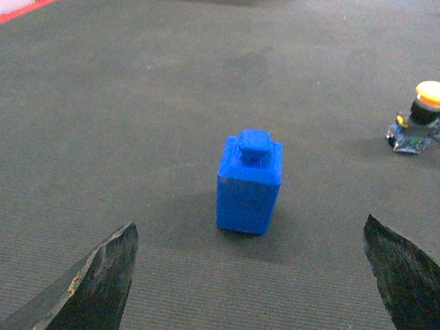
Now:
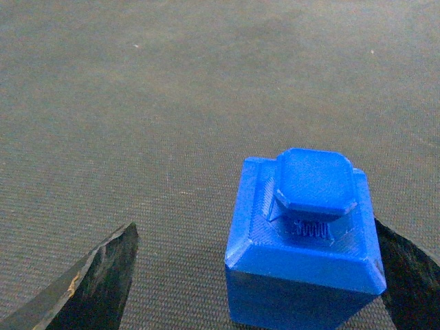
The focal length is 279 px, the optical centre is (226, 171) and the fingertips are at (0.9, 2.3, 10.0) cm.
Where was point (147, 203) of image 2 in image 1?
[165, 170]
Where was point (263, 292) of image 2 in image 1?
[233, 192]
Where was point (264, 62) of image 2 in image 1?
[243, 86]
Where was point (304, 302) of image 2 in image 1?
[251, 197]
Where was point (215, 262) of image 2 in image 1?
[208, 200]
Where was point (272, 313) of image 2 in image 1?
[237, 210]
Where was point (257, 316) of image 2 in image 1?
[230, 215]
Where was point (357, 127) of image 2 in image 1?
[300, 132]
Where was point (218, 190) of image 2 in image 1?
[210, 164]
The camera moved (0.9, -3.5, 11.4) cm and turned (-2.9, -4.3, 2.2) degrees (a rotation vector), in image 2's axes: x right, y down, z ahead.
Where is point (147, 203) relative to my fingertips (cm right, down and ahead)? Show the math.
Same point in image 1: (165, 170)
Lens distortion: small
Without the rotation = (165, 170) rotated by (2.9, 4.3, -2.2) degrees = (186, 158)
Disparity in y = 158 - 203 = -45 px
Pixels from centre = 158 - 171 = -13 px
Depth = (focal length * move down - pixels from centre * move ahead) / disparity = (279 * (-3.5) - (-13) * 11.4) / (-45) = (-976.5 - (-148.2)) / (-45) = -828.3 / (-45) = 18.4 cm
Right of the camera = (x - centre x) * depth / focal length = (147 - 226) * 18.4 / 279 = -5.2 cm
Down from the camera = (y - centre y) * depth / focal length = (203 - 171) * 18.4 / 279 = 2.1 cm
Offset = (right, down, depth) - fingertips = (-5.2, 2.1, 18.4) - (0.9, 2.3, 10.0) = (-6.1, -0.2, 8.4) cm
If I closed now, would that point be between the fingertips? no
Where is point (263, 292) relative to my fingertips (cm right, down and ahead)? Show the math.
Same point in image 1: (233, 192)
Lens distortion: small
Without the rotation = (233, 192) rotated by (2.9, 4.3, -2.2) degrees = (255, 177)
Disparity in y = 177 - 292 = -115 px
Pixels from centre = 177 - 171 = 6 px
Depth = (focal length * move down - pixels from centre * move ahead) / disparity = (279 * (-3.5) - 6 * 11.4) / (-115) = (-976.5 - 68.4) / (-115) = -1044.9 / (-115) = 9.1 cm
Right of the camera = (x - centre x) * depth / focal length = (263 - 226) * 9.1 / 279 = 1.2 cm
Down from the camera = (y - centre y) * depth / focal length = (292 - 171) * 9.1 / 279 = 3.9 cm
Offset = (right, down, depth) - fingertips = (1.2, 3.9, 9.1) - (0.9, 2.3, 10.0) = (0.3, 1.6, -0.9) cm
If I closed now, would that point be between the fingertips? yes
